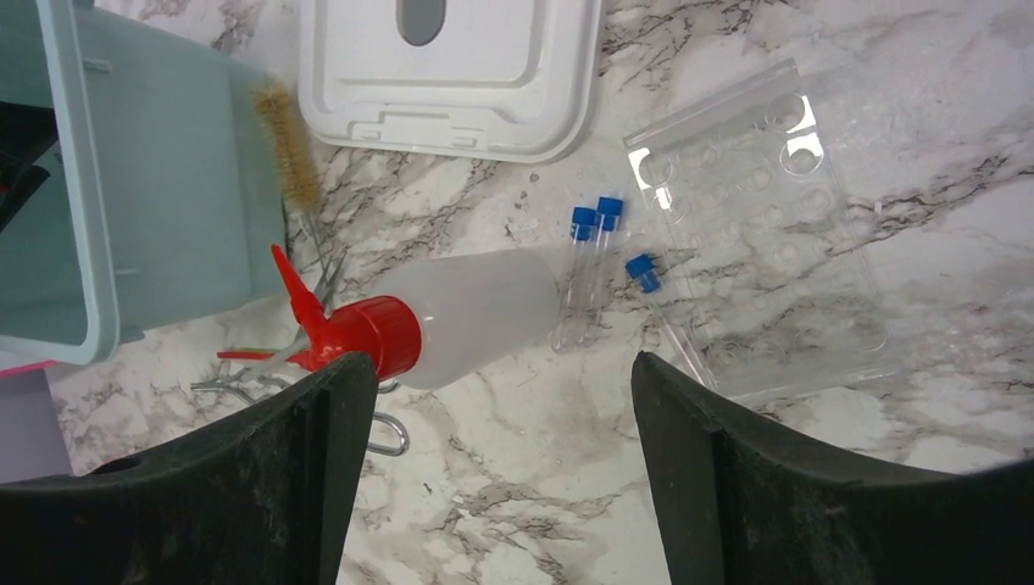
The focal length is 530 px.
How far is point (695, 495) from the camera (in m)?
0.094
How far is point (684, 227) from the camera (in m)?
0.269
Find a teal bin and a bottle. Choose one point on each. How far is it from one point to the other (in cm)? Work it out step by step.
Teal bin: pixel (145, 228), depth ≈ 30.2 cm
Bottle: pixel (454, 311), depth ≈ 23.2 cm
Offset in the image plane ≈ 19.3 cm
Depth offset = 30.2 − 23.2 = 7.0 cm
Straight-line distance = √(offset in the image plane² + depth offset²) = √(19.3² + 7.0²) = 20.5 cm
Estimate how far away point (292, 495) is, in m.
0.095
